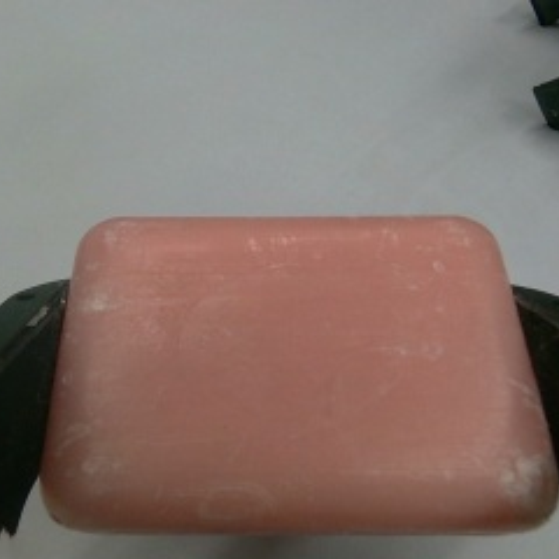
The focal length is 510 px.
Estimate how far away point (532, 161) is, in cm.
20.9
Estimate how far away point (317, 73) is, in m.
0.24
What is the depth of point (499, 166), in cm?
20.7
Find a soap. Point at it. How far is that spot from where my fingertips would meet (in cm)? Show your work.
Where the fingertips would meet: at (276, 313), depth ≈ 11.4 cm
Soap: at (296, 390), depth ≈ 7.2 cm
Ahead = object depth − fingertip depth = 7.2 − 11.4 = -4.2 cm
Right of the fingertips ≈ 0.0 cm
Down from the fingertips ≈ 0.8 cm
Total distance = √(ahead² + right² + down²) = √((-4.2)² + 0.0² + 0.8²) = 4.3 cm
